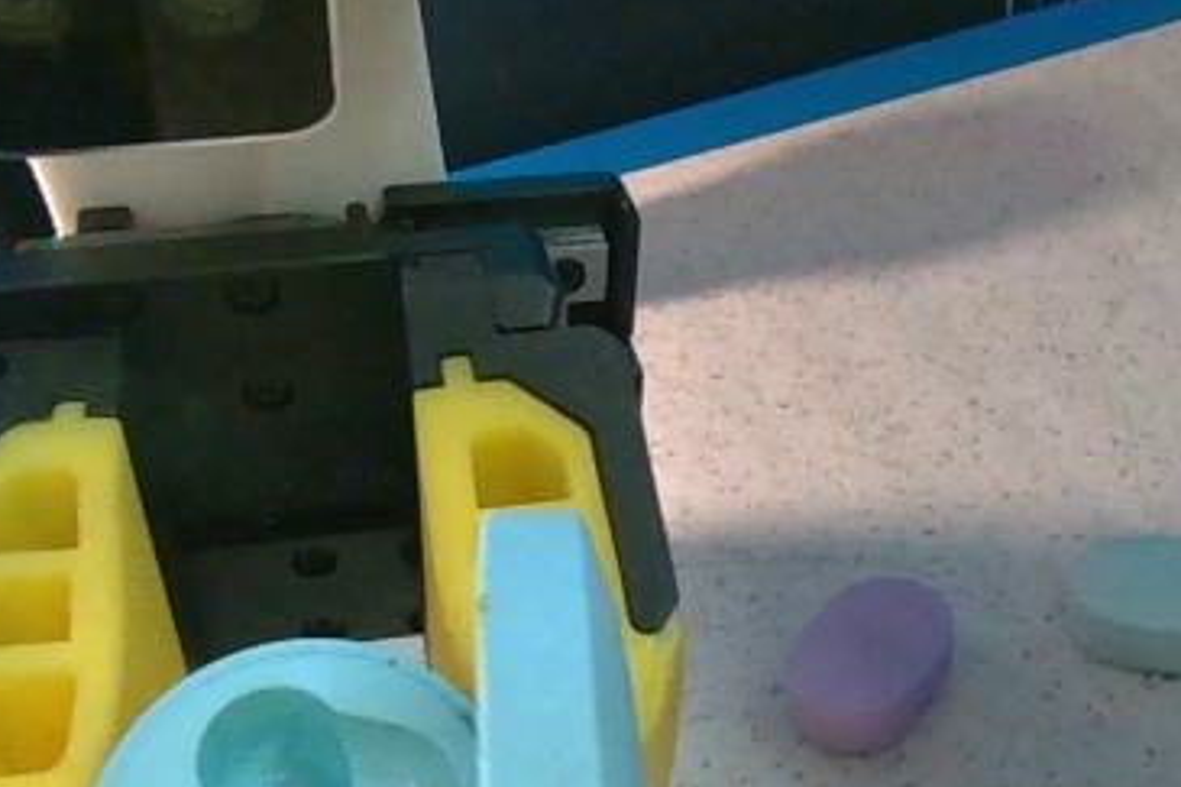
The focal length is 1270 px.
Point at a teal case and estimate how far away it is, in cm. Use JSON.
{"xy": [1176, 600], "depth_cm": 37.8}
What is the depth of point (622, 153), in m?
0.711
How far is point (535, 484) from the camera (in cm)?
14.9
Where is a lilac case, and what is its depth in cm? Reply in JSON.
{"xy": [868, 659], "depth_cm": 38.3}
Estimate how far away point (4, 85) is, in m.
0.127
